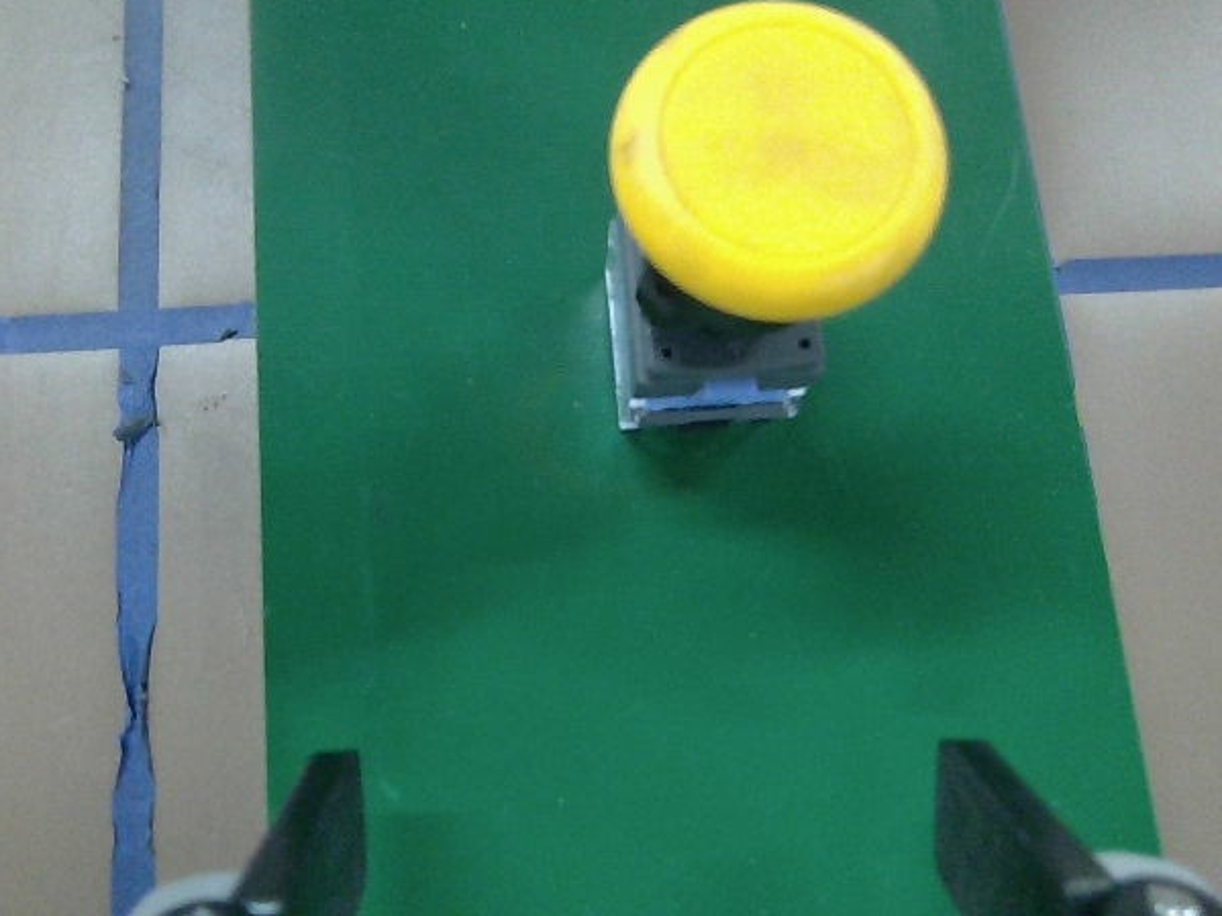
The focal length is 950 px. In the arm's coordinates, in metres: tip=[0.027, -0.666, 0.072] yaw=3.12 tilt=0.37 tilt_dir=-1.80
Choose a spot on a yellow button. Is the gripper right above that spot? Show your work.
Yellow button: at (780, 170)
Going straight down, the gripper lands at: (643, 767)
Error right in the image ≈ 0.012 m
Error up in the image ≈ 0.078 m
Image right, in the arm's axes = (cos(yaw), sin(yaw)) = (cos(3.12), sin(3.12)) = (-1.000, 0.022)
Image up, in the arm's axes = (-sin(yaw), cos(yaw)) = (-0.022, -1.000)
Move = error right × image right + error up × image up = 0.012 × (-1.000, 0.022) + 0.078 × (-0.022, -1.000) = (-0.014, -0.078) m
Target = tip + move = (0.027, -0.666) + (-0.014, -0.078) = (0.013, -0.744) m
Distance to move = √((-0.014)² + (-0.078)²) = 0.079 m
Lined up (within 0.02 m)? 0.079 ≥ 0.02, so no
